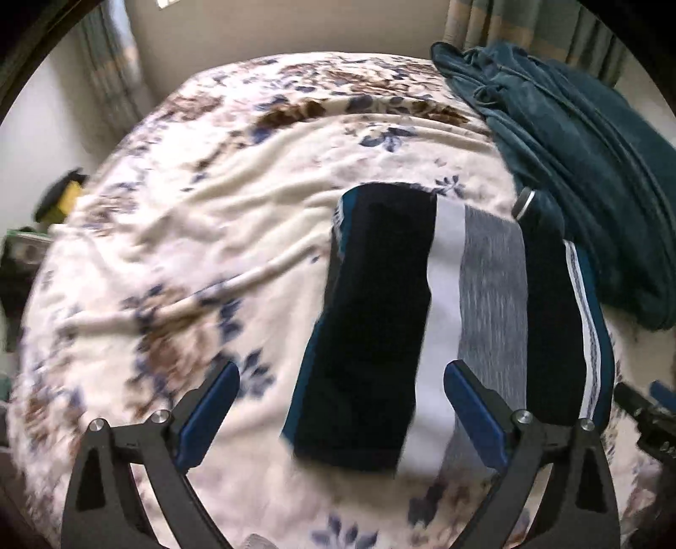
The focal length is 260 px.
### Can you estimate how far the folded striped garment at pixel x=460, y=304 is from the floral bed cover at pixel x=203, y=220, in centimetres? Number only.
31.0

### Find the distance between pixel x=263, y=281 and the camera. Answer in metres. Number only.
0.264

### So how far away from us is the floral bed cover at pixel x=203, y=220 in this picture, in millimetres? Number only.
297

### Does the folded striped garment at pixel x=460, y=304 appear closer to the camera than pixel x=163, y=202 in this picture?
yes

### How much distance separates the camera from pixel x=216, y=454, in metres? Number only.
0.187

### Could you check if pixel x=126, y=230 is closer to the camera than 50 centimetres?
yes

